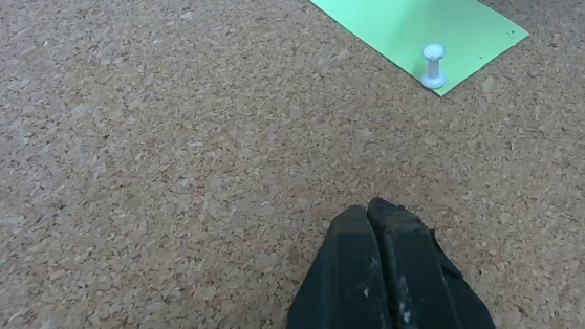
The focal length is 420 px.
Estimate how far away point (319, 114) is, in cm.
12.8
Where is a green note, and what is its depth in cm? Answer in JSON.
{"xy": [390, 2], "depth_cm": 16.0}
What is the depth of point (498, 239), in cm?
10.5
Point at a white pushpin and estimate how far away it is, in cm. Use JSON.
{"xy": [434, 51], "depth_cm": 12.6}
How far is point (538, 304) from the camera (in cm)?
9.6
